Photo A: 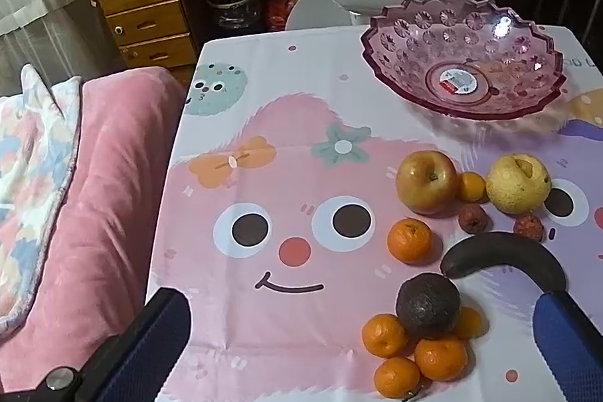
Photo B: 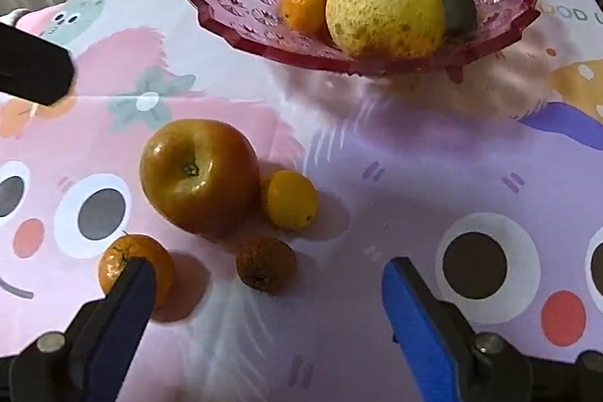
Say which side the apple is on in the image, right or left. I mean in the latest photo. left
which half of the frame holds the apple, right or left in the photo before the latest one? right
